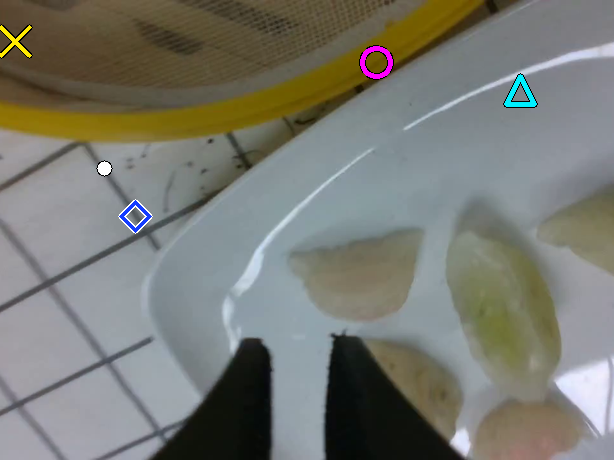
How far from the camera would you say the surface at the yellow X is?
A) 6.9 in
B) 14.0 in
A) 6.9 in
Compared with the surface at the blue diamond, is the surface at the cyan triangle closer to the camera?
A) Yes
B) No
A) Yes
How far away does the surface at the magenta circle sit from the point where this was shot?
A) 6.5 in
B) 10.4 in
A) 6.5 in
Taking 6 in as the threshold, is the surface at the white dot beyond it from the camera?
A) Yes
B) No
A) Yes
